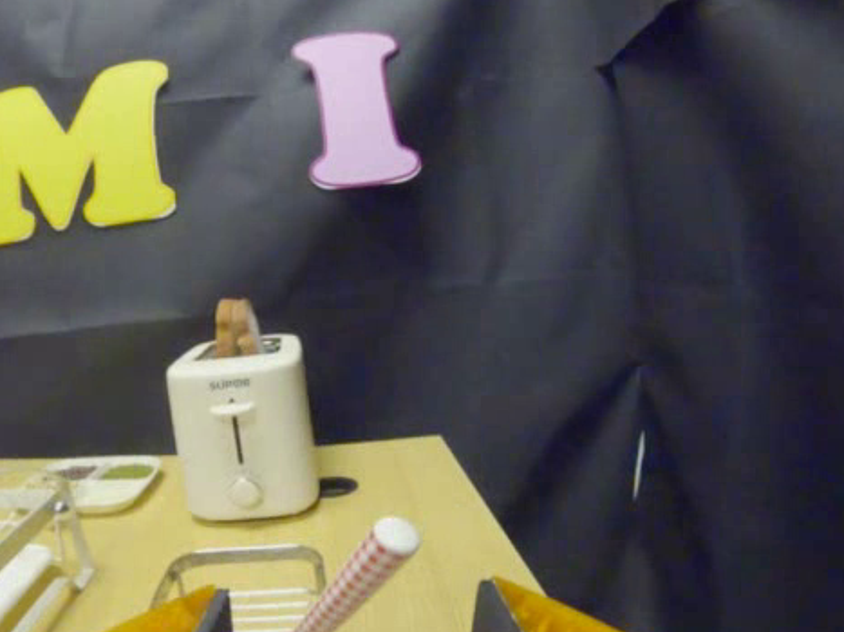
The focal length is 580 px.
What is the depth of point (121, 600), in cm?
37.3
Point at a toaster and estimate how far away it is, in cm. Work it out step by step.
Pixel: (243, 425)
Edge pixels: (173, 438), (309, 421)
Span in the image = √((309 − 173)² + (438 − 421)²) = 137 px
Actual span ≈ 12.6 cm
Depth = focal length × actual span ÷ span in the image = 580 × 12.6 ÷ 137 = 53.3 cm
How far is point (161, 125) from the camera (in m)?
0.82
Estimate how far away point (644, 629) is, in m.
0.86
